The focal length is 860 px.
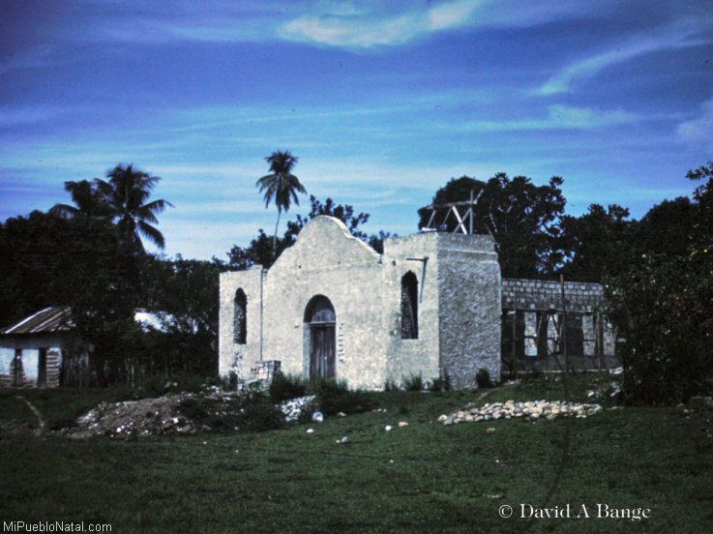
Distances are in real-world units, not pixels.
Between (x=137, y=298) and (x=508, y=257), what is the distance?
18.4 metres

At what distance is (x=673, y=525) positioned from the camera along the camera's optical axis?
784 centimetres

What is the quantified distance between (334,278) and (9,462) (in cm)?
1612

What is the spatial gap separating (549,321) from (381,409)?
34.2 ft

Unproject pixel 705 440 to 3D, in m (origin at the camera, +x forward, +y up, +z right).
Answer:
(11.50, -2.33, 4.68)

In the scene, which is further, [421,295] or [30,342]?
[30,342]

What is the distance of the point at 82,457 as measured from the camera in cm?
1170

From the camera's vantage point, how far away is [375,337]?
970 inches

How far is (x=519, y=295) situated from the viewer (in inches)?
974

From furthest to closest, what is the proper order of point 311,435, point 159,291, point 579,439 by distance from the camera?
point 159,291
point 311,435
point 579,439

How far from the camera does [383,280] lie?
2452 cm

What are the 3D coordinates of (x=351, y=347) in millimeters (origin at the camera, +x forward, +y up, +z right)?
(25594, -2408, -144)

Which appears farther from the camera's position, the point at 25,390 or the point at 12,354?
the point at 12,354

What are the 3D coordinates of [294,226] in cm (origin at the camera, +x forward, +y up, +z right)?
(4528, 212, -327)

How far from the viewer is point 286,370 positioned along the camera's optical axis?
2805cm

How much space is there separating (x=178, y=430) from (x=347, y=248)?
10066mm

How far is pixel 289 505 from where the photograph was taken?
28.1 feet

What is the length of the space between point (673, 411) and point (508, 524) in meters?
6.93

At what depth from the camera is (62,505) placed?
8.22 meters

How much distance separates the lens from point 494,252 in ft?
80.0

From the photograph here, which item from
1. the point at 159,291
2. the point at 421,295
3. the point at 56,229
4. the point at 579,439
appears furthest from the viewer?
the point at 56,229

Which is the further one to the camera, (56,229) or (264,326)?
(56,229)

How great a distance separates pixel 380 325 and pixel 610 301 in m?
8.94
